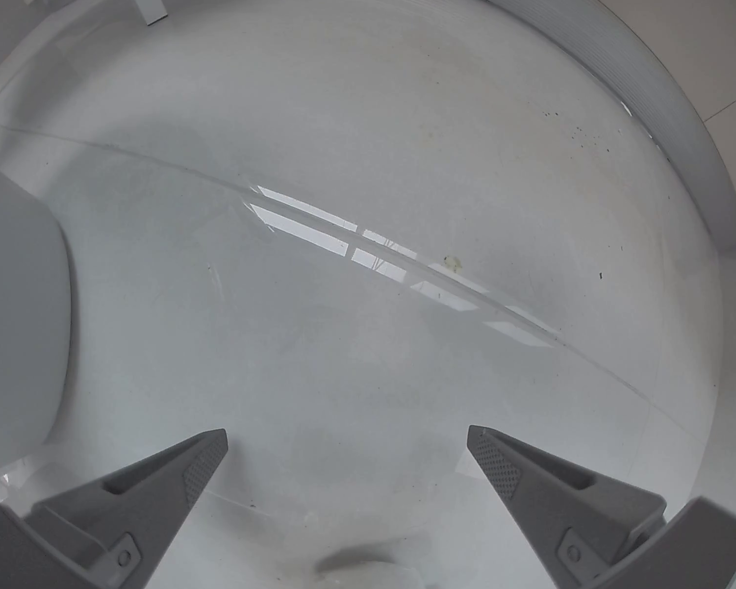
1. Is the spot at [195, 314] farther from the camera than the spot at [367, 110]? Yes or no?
No.
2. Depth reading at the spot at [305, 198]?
4.9 inches.
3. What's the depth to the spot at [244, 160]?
4.7 inches.
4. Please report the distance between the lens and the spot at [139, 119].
4.3 inches.
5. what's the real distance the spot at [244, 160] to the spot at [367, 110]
3.3 inches.
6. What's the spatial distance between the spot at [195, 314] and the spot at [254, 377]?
1.6 inches.
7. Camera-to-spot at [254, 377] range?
4.2 inches.
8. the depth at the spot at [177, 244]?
4.2 inches.
